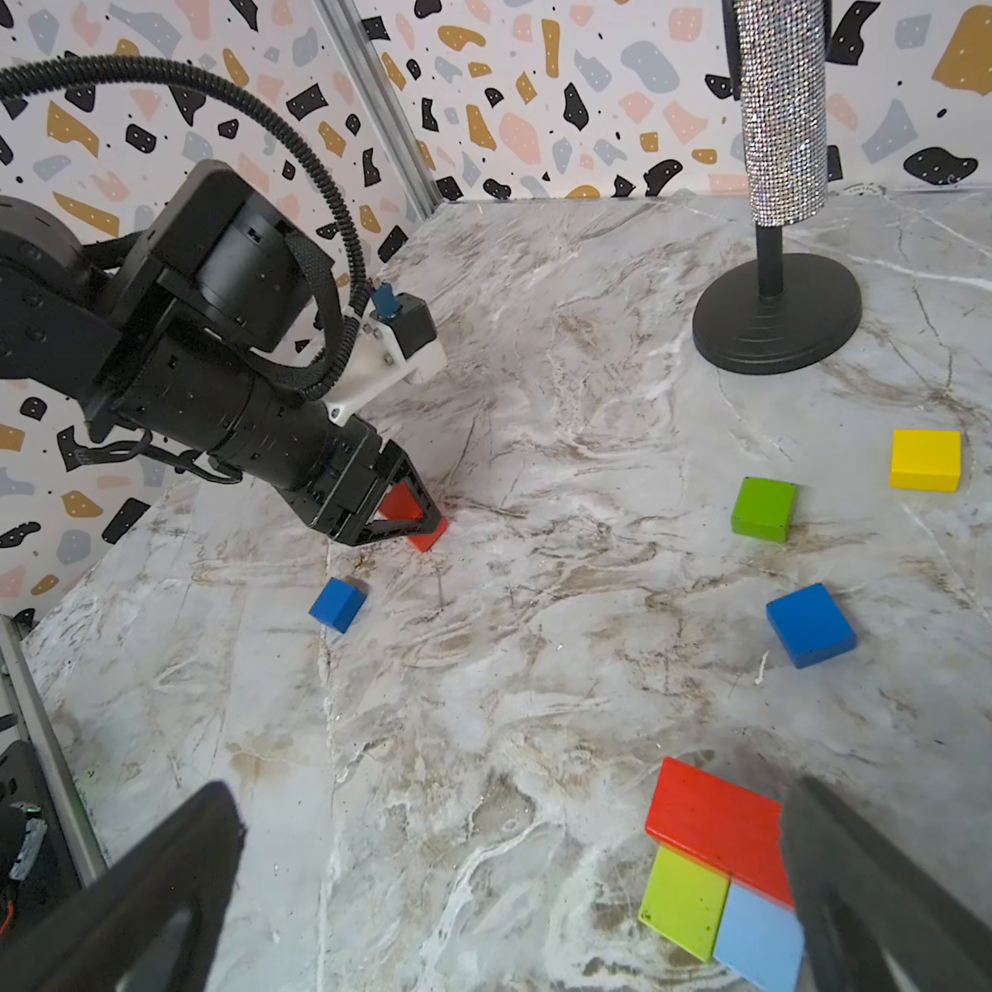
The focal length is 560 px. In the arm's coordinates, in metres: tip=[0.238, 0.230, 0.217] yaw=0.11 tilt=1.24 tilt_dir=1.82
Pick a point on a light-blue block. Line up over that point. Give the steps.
Light-blue block: pixel (758, 948)
Spot straight below the gripper: (682, 941)
Offset right in the image ~ 0.028 m
Offset up in the image ~ -0.003 m
Image right, in the arm's axes = (cos(yaw), sin(yaw)) = (cos(0.11), sin(0.11)) = (0.994, 0.110)
Image up, in the arm's axes = (-sin(yaw), cos(yaw)) = (-0.110, 0.994)
Move = offset right * image right + offset up * image up = 0.028 * (0.994, 0.110) + (-0.003) * (-0.110, 0.994) = (0.028, 0.000) m
New position = tip + move = (0.238, 0.230) + (0.028, 0.000) = (0.266, 0.230) m
Length of the move = sqrt(0.028**2 + 0.000**2) = 0.028 m
Lined up already (within 0.02 m)? 0.028 >= 0.02, so no
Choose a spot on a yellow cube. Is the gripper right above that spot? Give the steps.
Yellow cube: pixel (923, 449)
Spot straight below the gripper: (682, 941)
Offset right in the image ~ 0.172 m
Offset up in the image ~ 0.194 m
Image right, in the arm's axes = (cos(yaw), sin(yaw)) = (cos(0.11), sin(0.11)) = (0.994, 0.110)
Image up, in the arm's axes = (-sin(yaw), cos(yaw)) = (-0.110, 0.994)
Move = offset right * image right + offset up * image up = 0.172 * (0.994, 0.110) + 0.194 * (-0.110, 0.994) = (0.150, 0.212) m
New position = tip + move = (0.238, 0.230) + (0.150, 0.212) = (0.388, 0.442) m
Length of the move = sqrt(0.150**2 + 0.212**2) = 0.260 m
Lined up (within 0.02 m)? 0.260 >= 0.02, so no
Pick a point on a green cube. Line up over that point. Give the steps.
Green cube: pixel (764, 507)
Spot straight below the gripper: (682, 941)
Offset right in the image ~ 0.086 m
Offset up in the image ~ 0.183 m
Image right, in the arm's axes = (cos(yaw), sin(yaw)) = (cos(0.11), sin(0.11)) = (0.994, 0.110)
Image up, in the arm's axes = (-sin(yaw), cos(yaw)) = (-0.110, 0.994)
Move = offset right * image right + offset up * image up = 0.086 * (0.994, 0.110) + 0.183 * (-0.110, 0.994) = (0.065, 0.191) m
New position = tip + move = (0.238, 0.230) + (0.065, 0.191) = (0.303, 0.421) m
Length of the move = sqrt(0.065**2 + 0.191**2) = 0.202 m
Lined up already (within 0.02 m)? 0.202 >= 0.02, so no
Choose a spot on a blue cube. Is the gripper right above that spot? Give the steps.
Blue cube: pixel (813, 628)
Spot straight below the gripper: (682, 941)
Offset right in the image ~ 0.087 m
Offset up in the image ~ 0.111 m
Image right, in the arm's axes = (cos(yaw), sin(yaw)) = (cos(0.11), sin(0.11)) = (0.994, 0.110)
Image up, in the arm's axes = (-sin(yaw), cos(yaw)) = (-0.110, 0.994)
Move = offset right * image right + offset up * image up = 0.087 * (0.994, 0.110) + 0.111 * (-0.110, 0.994) = (0.074, 0.120) m
New position = tip + move = (0.238, 0.230) + (0.074, 0.120) = (0.312, 0.350) m
Length of the move = sqrt(0.074**2 + 0.120**2) = 0.141 m
Lined up (within 0.02 m)? 0.141 >= 0.02, so no
